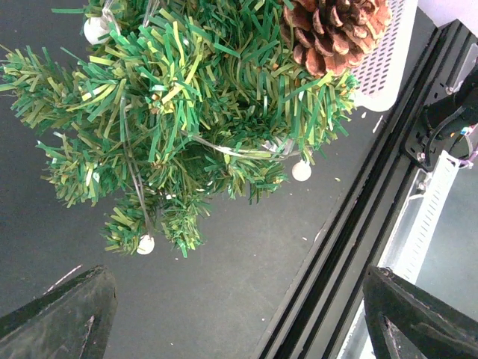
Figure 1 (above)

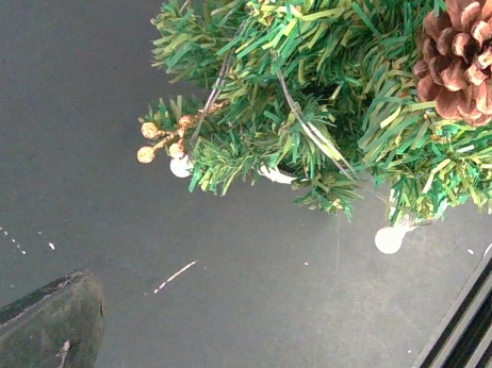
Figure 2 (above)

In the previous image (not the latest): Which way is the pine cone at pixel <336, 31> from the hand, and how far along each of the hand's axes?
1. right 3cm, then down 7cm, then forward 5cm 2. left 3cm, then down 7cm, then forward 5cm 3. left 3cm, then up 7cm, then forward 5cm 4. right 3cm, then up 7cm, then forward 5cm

4.

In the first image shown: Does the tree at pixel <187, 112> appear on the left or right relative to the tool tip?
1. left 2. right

1.

